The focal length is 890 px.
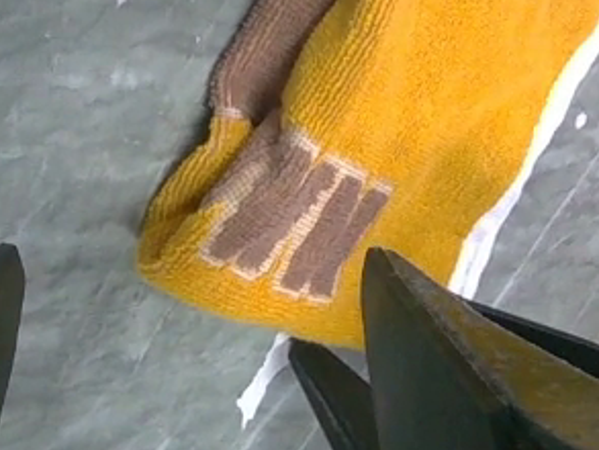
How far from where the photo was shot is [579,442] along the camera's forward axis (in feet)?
0.236

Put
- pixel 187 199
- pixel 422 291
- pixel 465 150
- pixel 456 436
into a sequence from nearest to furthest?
pixel 456 436
pixel 422 291
pixel 187 199
pixel 465 150

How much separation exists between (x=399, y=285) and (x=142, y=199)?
0.349 ft

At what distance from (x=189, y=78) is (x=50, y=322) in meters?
0.068

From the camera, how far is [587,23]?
26.9cm

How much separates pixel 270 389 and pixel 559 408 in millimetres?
209

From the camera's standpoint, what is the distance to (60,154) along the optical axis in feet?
0.629

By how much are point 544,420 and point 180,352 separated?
0.593ft

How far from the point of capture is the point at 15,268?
0.480 ft

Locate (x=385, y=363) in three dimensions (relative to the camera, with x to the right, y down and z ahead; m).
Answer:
(0.012, 0.019, 0.130)

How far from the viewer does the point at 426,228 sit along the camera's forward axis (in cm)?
26.6

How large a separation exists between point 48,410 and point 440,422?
15.2 cm

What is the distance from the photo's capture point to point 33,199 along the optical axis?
0.193 metres

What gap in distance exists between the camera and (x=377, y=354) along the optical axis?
13.7 cm

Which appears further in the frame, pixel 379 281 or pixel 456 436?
pixel 379 281

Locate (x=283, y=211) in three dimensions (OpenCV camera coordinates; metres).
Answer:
(-0.004, -0.004, 0.213)

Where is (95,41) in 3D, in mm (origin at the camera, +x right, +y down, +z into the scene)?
(-44, -39, 184)

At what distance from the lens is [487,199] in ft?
0.905

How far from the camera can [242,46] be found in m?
0.203

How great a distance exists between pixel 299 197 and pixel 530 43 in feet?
0.295

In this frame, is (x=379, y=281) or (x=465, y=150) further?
(x=465, y=150)

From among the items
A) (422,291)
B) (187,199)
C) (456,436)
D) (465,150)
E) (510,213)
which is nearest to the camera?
(456,436)
